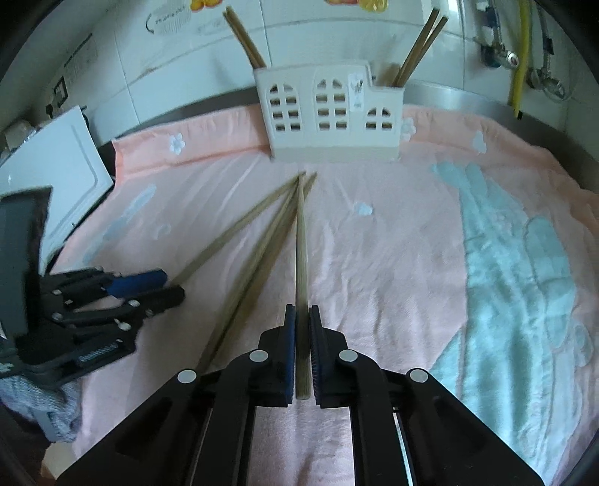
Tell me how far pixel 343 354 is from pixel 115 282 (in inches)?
7.20

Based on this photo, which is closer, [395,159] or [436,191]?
[436,191]

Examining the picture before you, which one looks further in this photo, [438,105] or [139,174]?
[139,174]

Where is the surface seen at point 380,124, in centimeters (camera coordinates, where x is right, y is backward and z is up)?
(10.6, -25.3, 16.9)

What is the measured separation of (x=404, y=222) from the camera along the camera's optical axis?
0.661 ft

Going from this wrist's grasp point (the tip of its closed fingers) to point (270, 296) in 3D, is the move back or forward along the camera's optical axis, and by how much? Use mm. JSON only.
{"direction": "forward", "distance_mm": 36}

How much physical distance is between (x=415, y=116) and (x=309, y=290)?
32.0 centimetres

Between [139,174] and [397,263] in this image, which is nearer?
[397,263]

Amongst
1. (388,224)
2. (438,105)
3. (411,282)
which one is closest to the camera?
(411,282)

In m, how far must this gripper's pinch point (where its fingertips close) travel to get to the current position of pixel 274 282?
0.050

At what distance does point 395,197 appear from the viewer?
229 mm

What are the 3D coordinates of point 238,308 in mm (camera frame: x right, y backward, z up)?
(-44, -161, -40)

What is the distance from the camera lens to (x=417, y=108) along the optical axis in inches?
10.62

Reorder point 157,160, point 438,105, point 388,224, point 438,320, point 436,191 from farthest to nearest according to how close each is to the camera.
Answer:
point 157,160 > point 438,105 > point 436,191 > point 388,224 > point 438,320

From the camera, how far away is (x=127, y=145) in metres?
0.347

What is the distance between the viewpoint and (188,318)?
15.9cm

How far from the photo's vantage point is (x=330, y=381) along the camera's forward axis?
2.76 inches

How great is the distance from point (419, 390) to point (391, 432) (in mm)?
21

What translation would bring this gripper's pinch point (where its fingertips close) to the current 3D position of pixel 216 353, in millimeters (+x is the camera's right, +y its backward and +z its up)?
(-57, -9, -31)

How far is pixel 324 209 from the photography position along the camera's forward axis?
22.6 cm

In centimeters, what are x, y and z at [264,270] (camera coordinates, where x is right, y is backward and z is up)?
(-2.8, -18.3, -1.3)

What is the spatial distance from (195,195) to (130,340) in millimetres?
233

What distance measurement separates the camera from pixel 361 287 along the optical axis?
160 mm

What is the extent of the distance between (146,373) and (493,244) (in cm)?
32.3

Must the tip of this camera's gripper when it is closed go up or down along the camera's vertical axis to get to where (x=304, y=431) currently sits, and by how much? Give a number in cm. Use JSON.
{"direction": "down", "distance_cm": 6.2}

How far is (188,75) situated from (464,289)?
0.515m

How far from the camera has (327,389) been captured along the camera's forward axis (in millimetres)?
67
